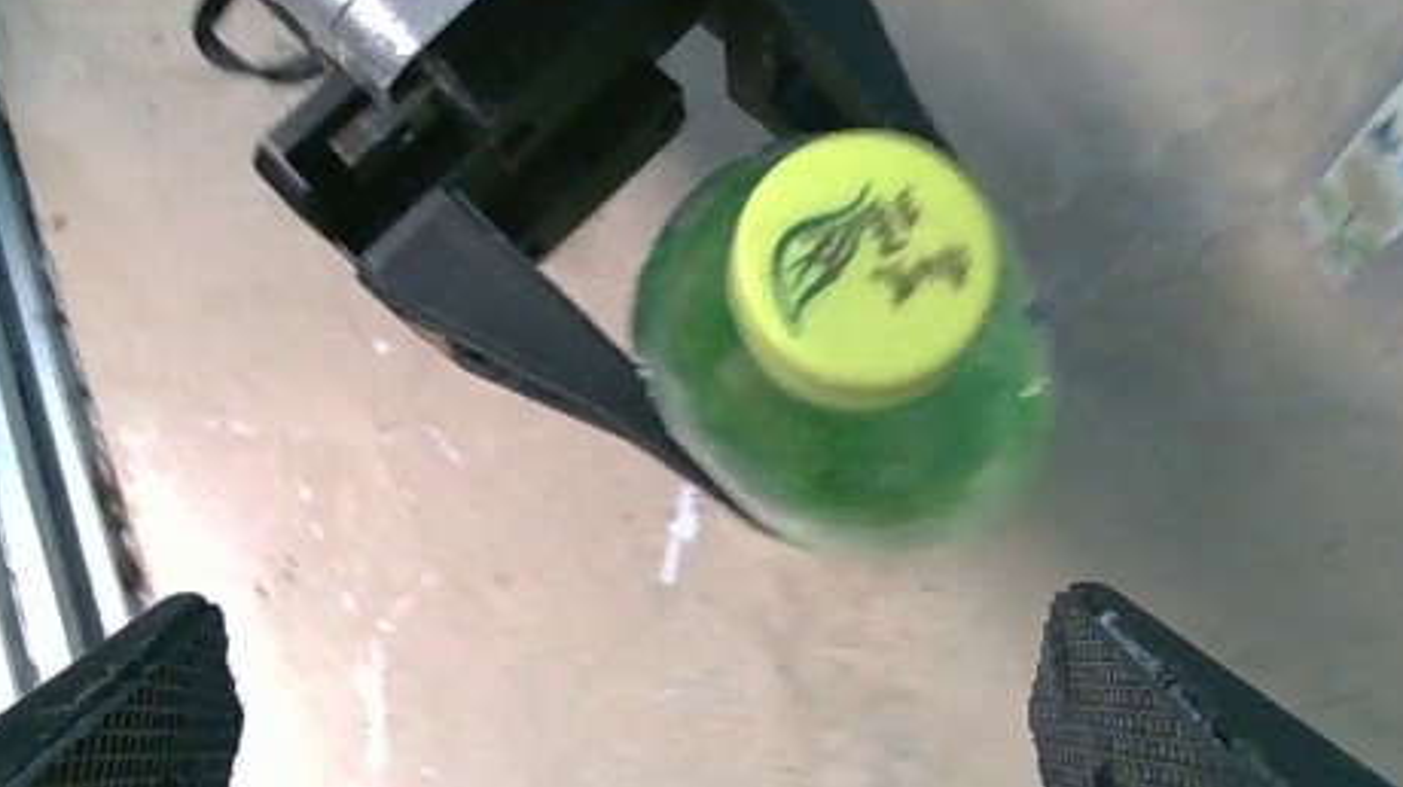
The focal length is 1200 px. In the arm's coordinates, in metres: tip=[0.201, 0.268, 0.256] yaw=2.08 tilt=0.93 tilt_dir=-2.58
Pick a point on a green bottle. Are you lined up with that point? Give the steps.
Green bottle: pixel (937, 434)
Going straight down, the gripper lands at: (704, 764)
Gap right in the picture: about 0.036 m
Gap up in the picture: about 0.034 m
Picture right, in the arm's axes = (cos(yaw), sin(yaw)) = (cos(2.08), sin(2.08)) = (-0.487, 0.873)
Picture up, in the arm's axes = (-sin(yaw), cos(yaw)) = (-0.873, -0.487)
Move = gap right * picture right + gap up * picture up = 0.036 * (-0.487, 0.873) + 0.034 * (-0.873, -0.487) = (-0.047, 0.015) m
Target = tip + move = (0.201, 0.268) + (-0.047, 0.015) = (0.154, 0.283) m
Distance to move = sqrt((-0.047)^2 + 0.015^2) = 0.049 m
Lined up (within 0.02 m)? 0.049 >= 0.02, so no
